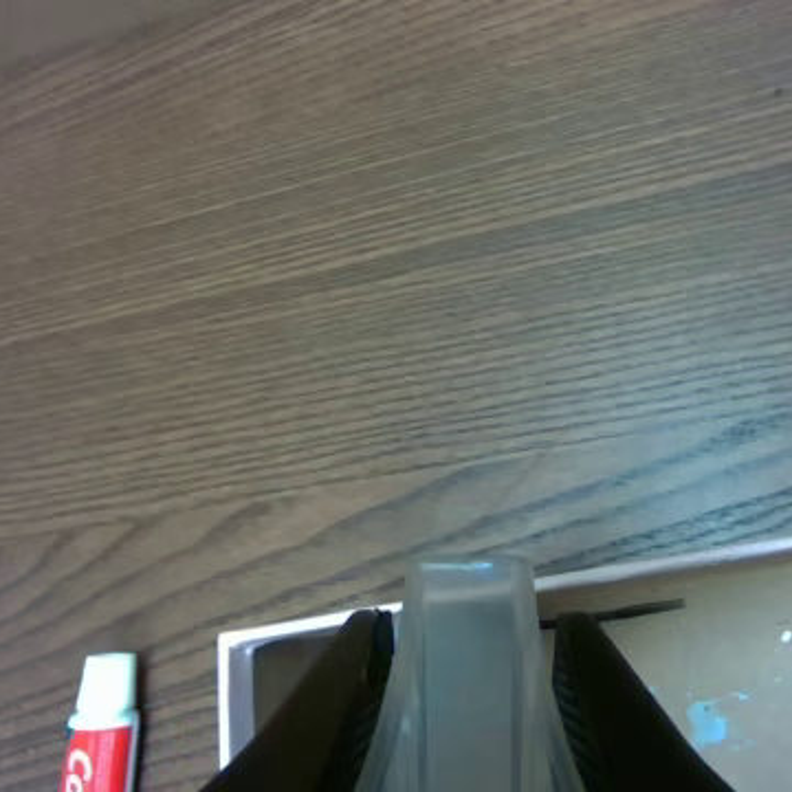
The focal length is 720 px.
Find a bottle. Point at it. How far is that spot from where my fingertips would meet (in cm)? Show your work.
Where the fingertips would meet: pixel (467, 655), depth ≈ 9.5 cm
Bottle: pixel (102, 757), depth ≈ 23.1 cm
Ahead = object depth - fingertip depth = 23.1 - 9.5 = 13.6 cm
Right of the fingertips ≈ -12.0 cm
Down from the fingertips ≈ 8.5 cm
Straight-line distance = √(ahead² + right² + down²) = √(13.6² + (-12.0)² + 8.5²) = 20.0 cm
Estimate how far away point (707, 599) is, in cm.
22.7
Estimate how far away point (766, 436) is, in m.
0.239
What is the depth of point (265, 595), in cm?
25.8
